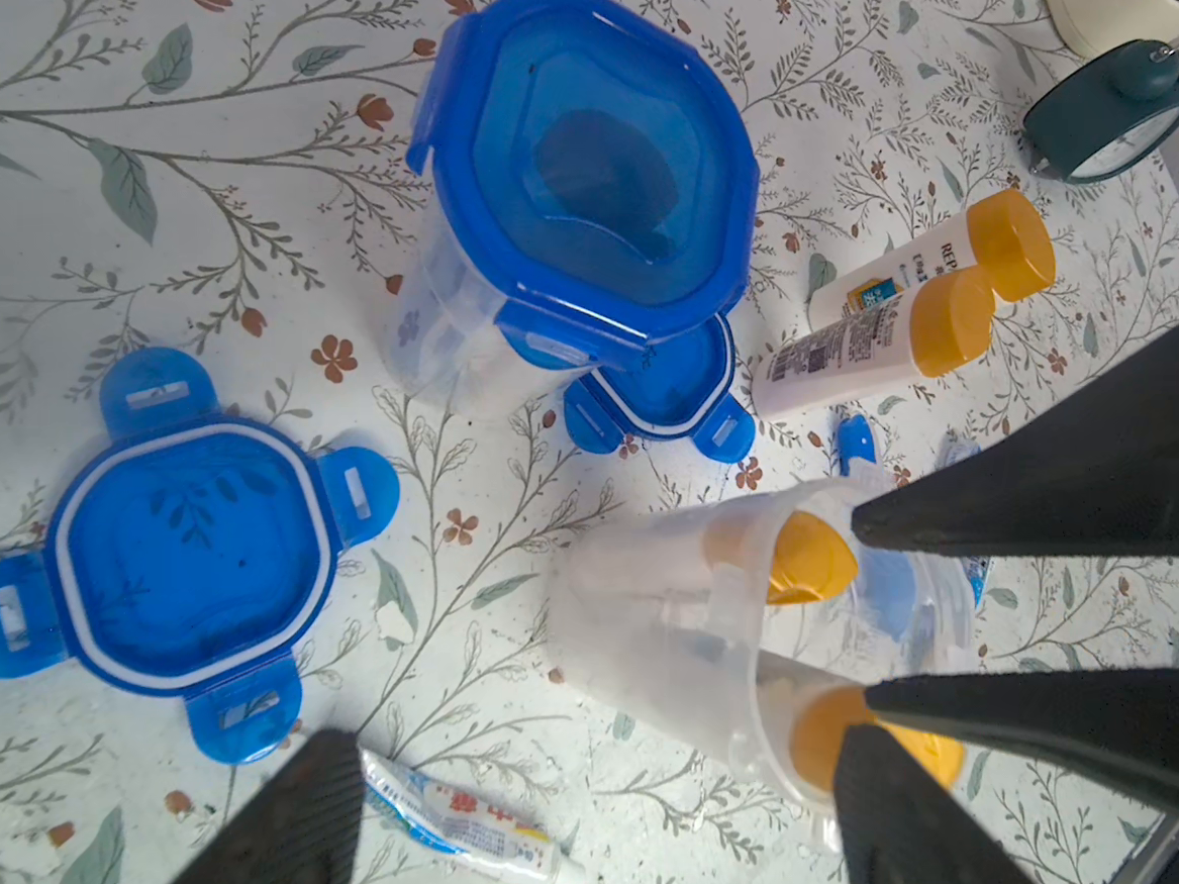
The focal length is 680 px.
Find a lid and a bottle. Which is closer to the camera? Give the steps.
Lid: at (579, 126), depth ≈ 17.3 cm
Bottle: at (922, 332), depth ≈ 25.2 cm
Comparison: 17.3 < 25.2
Closer to the camera: lid
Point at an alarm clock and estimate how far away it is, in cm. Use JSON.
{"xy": [1118, 105], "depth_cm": 45.5}
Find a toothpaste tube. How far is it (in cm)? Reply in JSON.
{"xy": [445, 817], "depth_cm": 23.2}
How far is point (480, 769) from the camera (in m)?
0.250
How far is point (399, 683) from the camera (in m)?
0.246
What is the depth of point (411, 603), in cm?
25.3
